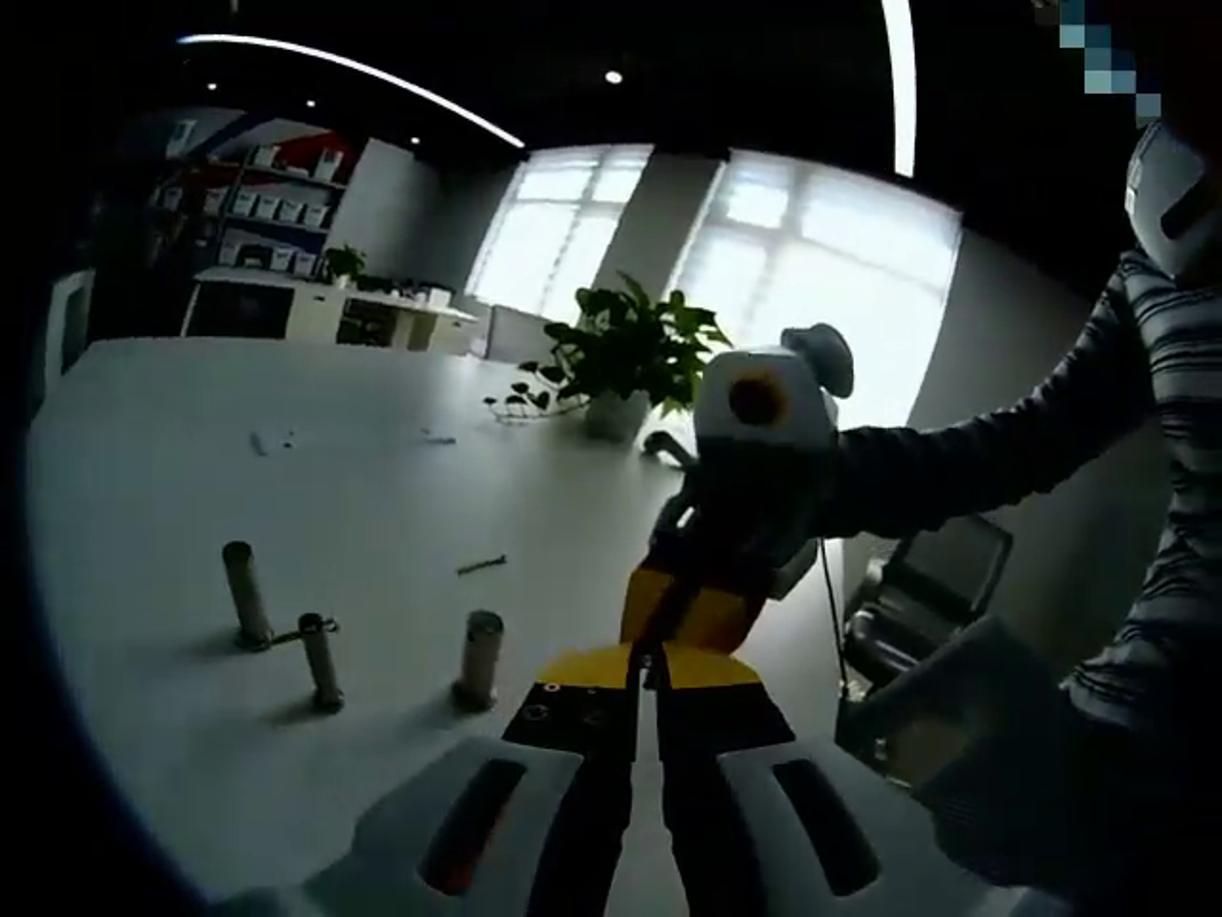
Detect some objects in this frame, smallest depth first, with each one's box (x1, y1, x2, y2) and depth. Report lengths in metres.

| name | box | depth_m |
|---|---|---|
| metal cylinder | [298, 613, 344, 713] | 0.123 |
| metal cylinder | [453, 609, 504, 711] | 0.187 |
| green potted plant | [485, 273, 729, 441] | 0.803 |
| black office chair | [844, 516, 1012, 692] | 1.260 |
| white cabinet | [284, 285, 346, 344] | 1.887 |
| green potted plant | [323, 245, 367, 288] | 2.161 |
| white window blind | [672, 151, 960, 428] | 2.335 |
| white cabinet | [428, 317, 477, 355] | 2.999 |
| white window blind | [468, 145, 651, 321] | 3.289 |

